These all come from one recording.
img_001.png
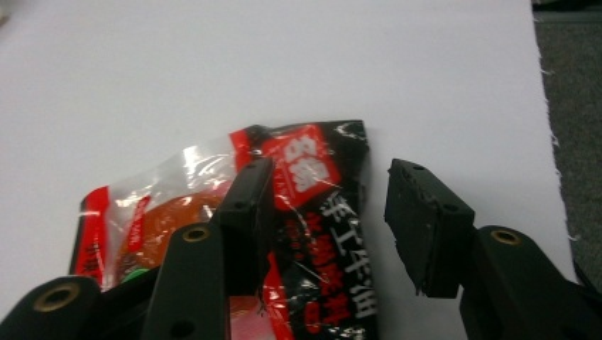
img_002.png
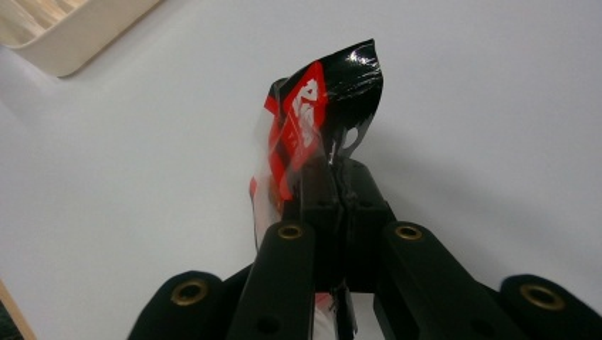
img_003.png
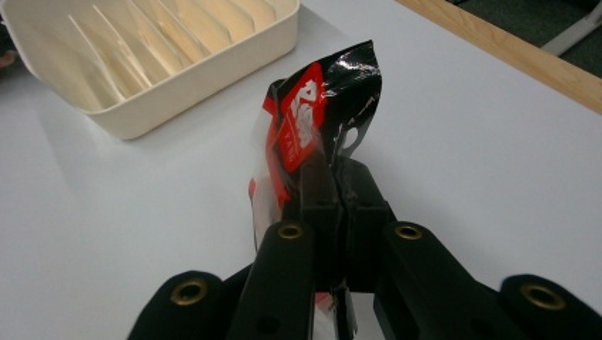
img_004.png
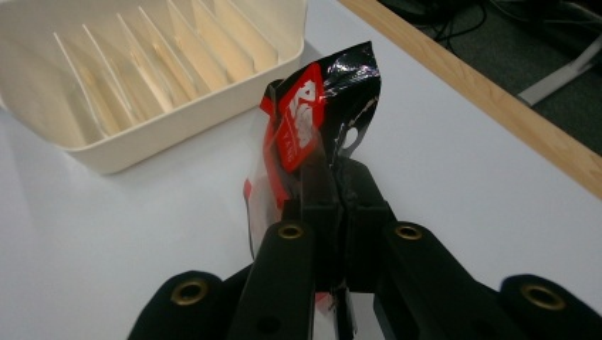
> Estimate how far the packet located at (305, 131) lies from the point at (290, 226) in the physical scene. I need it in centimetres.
Looks like 4.6 cm.
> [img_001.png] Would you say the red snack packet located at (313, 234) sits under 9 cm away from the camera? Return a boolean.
false
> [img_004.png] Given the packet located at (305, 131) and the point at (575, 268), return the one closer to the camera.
The packet located at (305, 131), it seems.
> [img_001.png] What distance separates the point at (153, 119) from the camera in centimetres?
I'd estimate 20.6 cm.
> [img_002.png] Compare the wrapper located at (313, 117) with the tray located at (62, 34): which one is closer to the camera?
That would be the wrapper.
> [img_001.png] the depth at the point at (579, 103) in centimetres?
Roughly 87.0 cm.
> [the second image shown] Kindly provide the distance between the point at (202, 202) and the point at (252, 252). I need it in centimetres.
The distance is about 5.9 cm.
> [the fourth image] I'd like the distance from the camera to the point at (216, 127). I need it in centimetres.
I'd say 30.2 cm.
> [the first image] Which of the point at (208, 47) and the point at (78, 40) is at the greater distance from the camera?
the point at (78, 40)
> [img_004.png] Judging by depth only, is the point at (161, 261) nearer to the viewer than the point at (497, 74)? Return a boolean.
true
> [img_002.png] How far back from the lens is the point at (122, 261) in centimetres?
About 22.9 cm from the camera.
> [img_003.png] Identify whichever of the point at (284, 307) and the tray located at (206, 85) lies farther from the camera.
the tray located at (206, 85)
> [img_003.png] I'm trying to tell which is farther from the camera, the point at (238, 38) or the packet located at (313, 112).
I'd go with the point at (238, 38).
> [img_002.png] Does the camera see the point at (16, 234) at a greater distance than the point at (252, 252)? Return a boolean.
true
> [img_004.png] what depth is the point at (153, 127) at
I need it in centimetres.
Looks like 24.7 cm.
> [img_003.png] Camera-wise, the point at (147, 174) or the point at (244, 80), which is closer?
The point at (147, 174), by the look of it.
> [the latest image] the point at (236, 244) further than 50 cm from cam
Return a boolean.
false
